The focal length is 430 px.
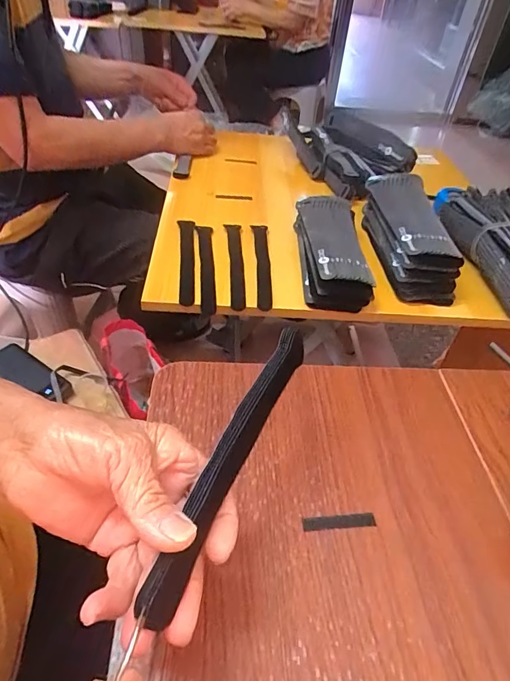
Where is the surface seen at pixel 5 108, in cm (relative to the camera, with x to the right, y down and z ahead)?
(-33.8, -31.4, 58.6)

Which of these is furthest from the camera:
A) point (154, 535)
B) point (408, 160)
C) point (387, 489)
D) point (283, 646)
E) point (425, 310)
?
point (408, 160)

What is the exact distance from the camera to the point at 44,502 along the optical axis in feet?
0.720

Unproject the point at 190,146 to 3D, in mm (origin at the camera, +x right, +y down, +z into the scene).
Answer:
(-125, -376, 842)

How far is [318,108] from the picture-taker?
7.749 feet

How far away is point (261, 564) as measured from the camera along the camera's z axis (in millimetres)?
293

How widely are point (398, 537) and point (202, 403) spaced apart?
0.189 metres

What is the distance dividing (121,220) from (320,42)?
6.062 feet

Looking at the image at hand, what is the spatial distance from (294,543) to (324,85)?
240.7cm

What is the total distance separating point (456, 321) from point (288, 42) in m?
2.172

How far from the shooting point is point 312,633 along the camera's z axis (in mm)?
273

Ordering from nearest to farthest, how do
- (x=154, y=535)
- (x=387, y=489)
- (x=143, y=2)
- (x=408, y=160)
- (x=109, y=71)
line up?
(x=154, y=535), (x=387, y=489), (x=408, y=160), (x=109, y=71), (x=143, y=2)

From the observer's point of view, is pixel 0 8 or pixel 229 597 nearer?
pixel 229 597

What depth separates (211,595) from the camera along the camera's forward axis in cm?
27.6

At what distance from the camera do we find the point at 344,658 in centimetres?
26.5

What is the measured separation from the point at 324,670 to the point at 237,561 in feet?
0.260

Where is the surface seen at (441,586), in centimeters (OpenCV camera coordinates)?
(12.8, 16.8, 29.7)

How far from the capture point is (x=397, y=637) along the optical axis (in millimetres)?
273

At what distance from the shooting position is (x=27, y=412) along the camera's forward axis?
233mm

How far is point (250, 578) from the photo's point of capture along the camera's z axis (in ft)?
0.943

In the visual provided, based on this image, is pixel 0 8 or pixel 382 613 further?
pixel 0 8

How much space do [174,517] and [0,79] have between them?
64.2cm

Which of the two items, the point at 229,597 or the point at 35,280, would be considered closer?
the point at 229,597
